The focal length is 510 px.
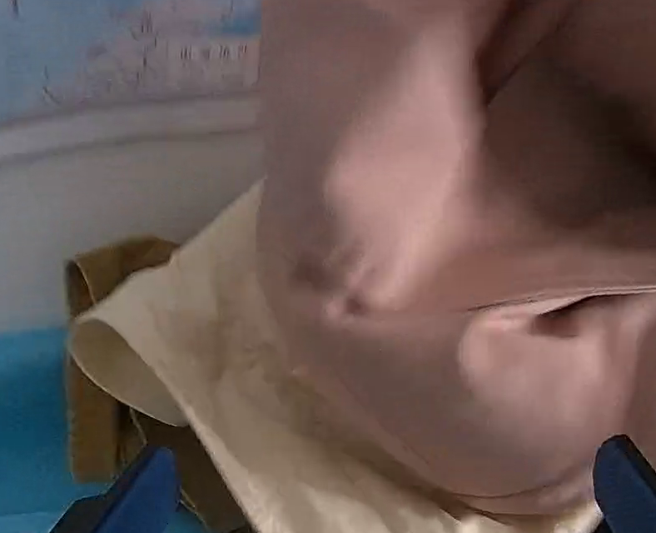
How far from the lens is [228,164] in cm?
25.7

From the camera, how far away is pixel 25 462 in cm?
21.7

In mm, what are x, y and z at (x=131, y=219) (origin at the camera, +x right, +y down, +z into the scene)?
(-103, -25, 254)

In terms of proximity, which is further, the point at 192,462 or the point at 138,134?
the point at 138,134

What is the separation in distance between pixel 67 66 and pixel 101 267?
0.305 feet

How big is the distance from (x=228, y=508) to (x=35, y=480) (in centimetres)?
11.9

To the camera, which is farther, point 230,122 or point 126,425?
point 230,122

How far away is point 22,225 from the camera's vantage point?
231 millimetres

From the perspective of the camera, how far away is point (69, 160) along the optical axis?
22.3cm

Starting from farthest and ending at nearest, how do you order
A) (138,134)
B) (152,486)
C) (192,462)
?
(138,134), (192,462), (152,486)

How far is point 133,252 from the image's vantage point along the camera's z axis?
21.3 cm

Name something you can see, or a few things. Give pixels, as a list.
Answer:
- pink garment (548, 142)
- cream garment (381, 517)

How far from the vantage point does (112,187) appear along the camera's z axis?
241 millimetres

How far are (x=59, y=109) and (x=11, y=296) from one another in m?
0.113

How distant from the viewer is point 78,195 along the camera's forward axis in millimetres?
235

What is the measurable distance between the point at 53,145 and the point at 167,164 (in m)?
0.060

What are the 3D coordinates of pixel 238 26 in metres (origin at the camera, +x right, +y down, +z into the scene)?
(-0.043, -0.110, 0.216)

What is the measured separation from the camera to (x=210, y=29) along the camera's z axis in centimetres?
21.1
